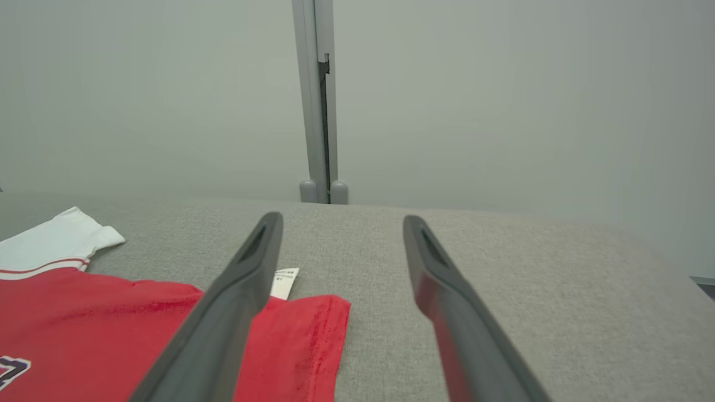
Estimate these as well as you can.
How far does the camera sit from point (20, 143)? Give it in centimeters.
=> 71.7 centimeters
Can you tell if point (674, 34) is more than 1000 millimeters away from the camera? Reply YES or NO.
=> NO
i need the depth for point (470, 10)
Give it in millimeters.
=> 480 millimeters
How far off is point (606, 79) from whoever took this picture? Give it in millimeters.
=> 506 millimeters
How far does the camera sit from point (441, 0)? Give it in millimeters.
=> 479 millimeters
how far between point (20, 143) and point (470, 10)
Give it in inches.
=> 42.4 inches
